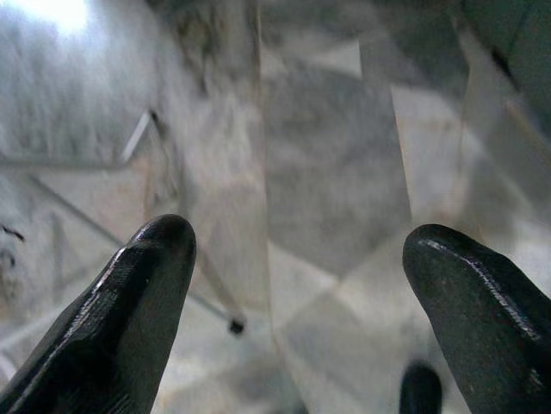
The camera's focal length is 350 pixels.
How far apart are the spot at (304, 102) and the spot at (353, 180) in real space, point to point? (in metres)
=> 0.237 metres.
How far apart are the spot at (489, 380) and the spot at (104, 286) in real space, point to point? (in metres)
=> 0.075 metres.
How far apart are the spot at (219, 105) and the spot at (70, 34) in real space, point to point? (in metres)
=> 0.615 metres.
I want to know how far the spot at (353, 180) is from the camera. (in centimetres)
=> 78.3 centimetres.
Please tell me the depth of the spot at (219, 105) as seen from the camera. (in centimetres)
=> 90.6 centimetres.
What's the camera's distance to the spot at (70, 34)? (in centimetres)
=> 111.0 centimetres.
